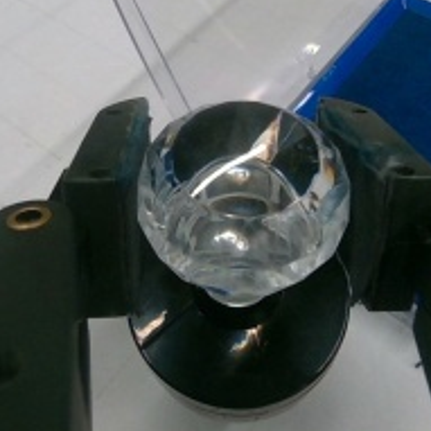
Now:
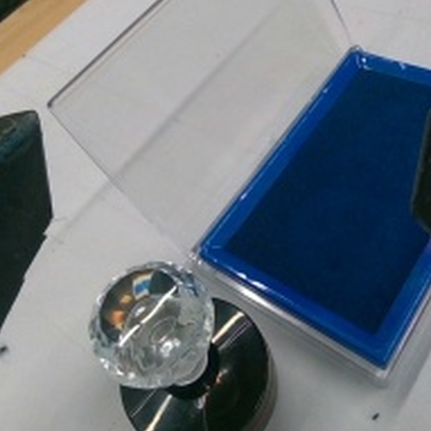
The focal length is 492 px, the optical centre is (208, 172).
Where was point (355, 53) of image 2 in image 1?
out of view
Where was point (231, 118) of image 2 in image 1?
[272, 41]
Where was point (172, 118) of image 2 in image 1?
[223, 26]
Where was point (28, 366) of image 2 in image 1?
hidden
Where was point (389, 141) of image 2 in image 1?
out of view
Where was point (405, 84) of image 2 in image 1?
out of view
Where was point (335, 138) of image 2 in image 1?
[380, 78]
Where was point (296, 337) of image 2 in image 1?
hidden
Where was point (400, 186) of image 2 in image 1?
out of view
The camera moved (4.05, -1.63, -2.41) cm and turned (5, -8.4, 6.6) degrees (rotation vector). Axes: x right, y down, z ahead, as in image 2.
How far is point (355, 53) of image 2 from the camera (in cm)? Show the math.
In image 1: out of view, so can't triangulate
Estimated depth ≈ 24.5 cm
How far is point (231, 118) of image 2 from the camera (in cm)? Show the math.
In image 1: (272, 41)
Lens distortion: small
Corrected for the turn = (272, 41) rotated by (-5, 8.4, -6.6) degrees = (332, 72)
Disparity in x = 332 - 231 = 101 px
Pixels from centre = 332 - 208 = 124 px
Depth = (focal length · move right - pixels from centre · move ahead) / disparity = (492 · 4.05 - 124 · (-2.41)) / 101 = (1992.6 - (-298.84)) / 101 = 2291.44 / 101 = 22.7 cm
